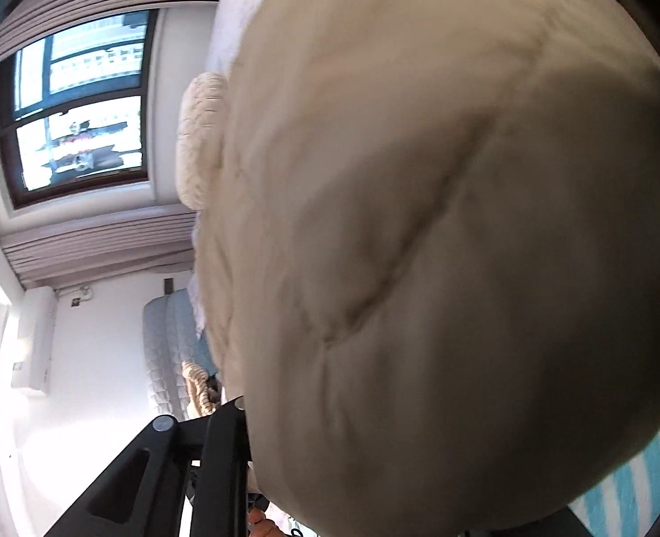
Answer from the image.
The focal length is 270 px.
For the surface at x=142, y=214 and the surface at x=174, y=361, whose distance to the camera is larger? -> surface at x=142, y=214
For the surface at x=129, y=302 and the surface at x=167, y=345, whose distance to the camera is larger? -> surface at x=129, y=302
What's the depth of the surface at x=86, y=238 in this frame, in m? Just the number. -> 1.42
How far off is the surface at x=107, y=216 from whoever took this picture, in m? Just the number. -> 1.49
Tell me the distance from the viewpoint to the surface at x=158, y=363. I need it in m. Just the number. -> 1.32
